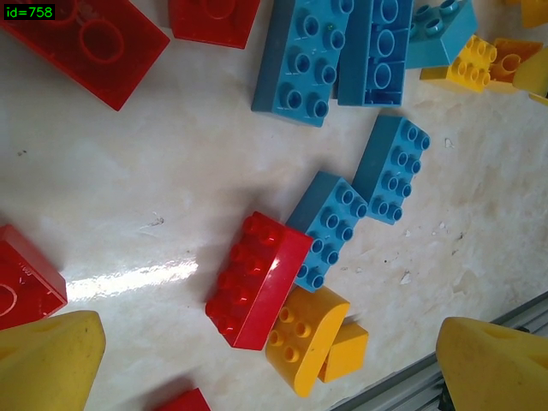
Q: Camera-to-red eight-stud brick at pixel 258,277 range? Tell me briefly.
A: 162 mm from the camera.
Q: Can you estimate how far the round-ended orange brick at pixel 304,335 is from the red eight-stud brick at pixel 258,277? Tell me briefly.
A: 54 mm
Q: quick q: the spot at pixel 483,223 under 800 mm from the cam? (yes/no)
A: yes
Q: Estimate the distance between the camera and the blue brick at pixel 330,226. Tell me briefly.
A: Around 187 mm.
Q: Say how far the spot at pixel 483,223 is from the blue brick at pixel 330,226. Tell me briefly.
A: Close to 233 mm.
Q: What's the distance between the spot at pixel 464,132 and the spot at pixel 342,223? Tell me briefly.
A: About 158 mm.
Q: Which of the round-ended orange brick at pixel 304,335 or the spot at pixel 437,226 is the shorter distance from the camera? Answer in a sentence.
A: The closer one is the round-ended orange brick at pixel 304,335.
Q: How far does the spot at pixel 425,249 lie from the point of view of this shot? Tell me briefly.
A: Roughly 289 mm.
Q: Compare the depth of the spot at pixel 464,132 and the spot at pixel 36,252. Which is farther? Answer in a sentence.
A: The spot at pixel 464,132 is further away.
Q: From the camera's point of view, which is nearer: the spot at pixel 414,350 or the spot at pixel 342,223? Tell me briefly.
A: the spot at pixel 342,223
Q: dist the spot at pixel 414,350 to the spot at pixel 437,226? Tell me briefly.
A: 130 mm
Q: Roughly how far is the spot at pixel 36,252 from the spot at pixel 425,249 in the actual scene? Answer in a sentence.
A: The distance is about 277 mm.
